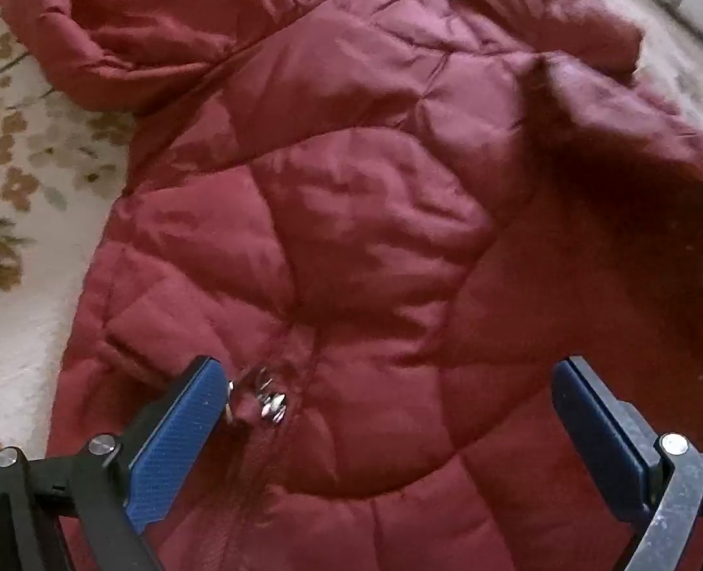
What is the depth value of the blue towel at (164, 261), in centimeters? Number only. Not in this picture.
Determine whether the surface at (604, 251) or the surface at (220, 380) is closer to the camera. surface at (220, 380)
